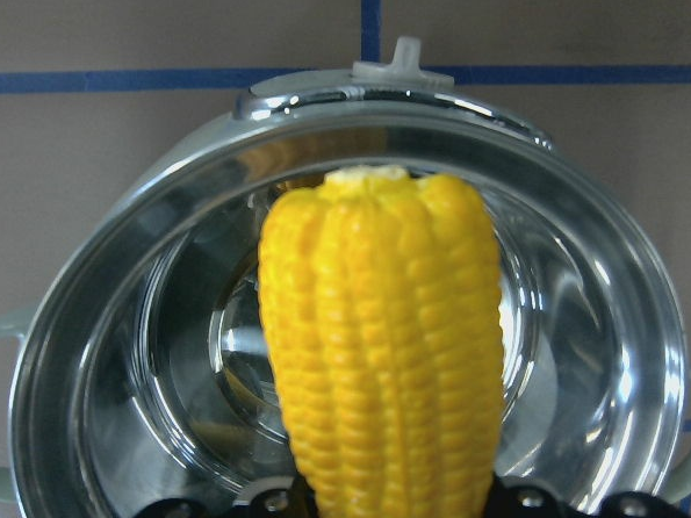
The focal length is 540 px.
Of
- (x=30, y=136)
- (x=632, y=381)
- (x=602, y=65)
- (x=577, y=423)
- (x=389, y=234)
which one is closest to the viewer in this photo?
(x=389, y=234)

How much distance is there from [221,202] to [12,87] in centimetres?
17.2

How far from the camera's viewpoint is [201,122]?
278mm

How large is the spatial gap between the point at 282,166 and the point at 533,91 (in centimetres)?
19.0

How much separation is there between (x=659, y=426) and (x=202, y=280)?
0.20 metres

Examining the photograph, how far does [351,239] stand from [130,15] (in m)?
0.22

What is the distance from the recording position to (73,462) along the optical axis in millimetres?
186

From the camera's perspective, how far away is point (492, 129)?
0.17 meters

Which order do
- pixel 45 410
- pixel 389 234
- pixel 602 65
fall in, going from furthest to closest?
pixel 602 65
pixel 45 410
pixel 389 234

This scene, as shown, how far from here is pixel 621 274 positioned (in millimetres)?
191

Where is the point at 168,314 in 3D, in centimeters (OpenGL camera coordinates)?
(-8.3, -2.6, -25.4)

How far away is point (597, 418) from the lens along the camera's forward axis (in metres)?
0.23

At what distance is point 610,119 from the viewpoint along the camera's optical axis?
30.4cm

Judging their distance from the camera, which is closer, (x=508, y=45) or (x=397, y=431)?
(x=397, y=431)

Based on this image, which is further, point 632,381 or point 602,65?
point 602,65

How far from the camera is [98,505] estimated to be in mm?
196

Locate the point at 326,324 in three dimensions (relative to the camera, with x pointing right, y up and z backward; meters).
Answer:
(-0.003, -0.012, -0.100)

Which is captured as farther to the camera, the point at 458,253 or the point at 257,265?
the point at 257,265

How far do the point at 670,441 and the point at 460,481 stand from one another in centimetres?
14.2

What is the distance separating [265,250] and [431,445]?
0.163 ft

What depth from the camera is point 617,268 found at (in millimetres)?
191

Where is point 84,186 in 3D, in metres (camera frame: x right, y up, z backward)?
(-0.136, 0.038, -0.280)

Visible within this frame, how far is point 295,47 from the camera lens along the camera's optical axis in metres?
0.27
